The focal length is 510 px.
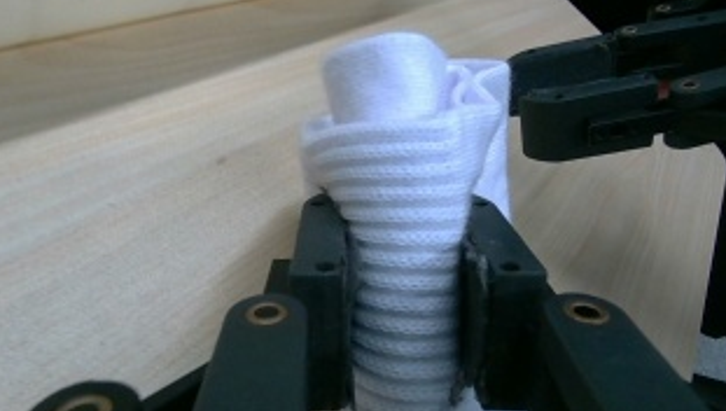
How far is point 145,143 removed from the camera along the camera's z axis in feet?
0.50

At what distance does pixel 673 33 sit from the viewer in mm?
178

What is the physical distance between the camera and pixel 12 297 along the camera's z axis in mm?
113

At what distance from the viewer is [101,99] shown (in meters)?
0.15

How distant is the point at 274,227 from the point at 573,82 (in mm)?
121

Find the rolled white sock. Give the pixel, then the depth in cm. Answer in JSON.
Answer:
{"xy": [405, 220], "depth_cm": 8.5}

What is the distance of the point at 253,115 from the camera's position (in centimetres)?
18.2

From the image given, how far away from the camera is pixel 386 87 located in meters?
0.08

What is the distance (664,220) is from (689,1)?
0.503 feet

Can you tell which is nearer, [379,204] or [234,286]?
[379,204]

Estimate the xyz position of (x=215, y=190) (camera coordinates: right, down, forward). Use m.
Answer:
(-0.046, -0.005, 0.157)

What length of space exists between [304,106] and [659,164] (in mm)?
277

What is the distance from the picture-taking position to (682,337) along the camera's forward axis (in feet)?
0.80

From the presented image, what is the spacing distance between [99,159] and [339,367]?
0.338 feet

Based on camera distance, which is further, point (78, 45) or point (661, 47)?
point (661, 47)

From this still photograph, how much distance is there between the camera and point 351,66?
0.273ft

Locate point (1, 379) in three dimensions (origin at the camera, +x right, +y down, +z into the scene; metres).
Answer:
(-0.075, 0.036, 0.104)

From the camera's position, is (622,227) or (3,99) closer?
(3,99)
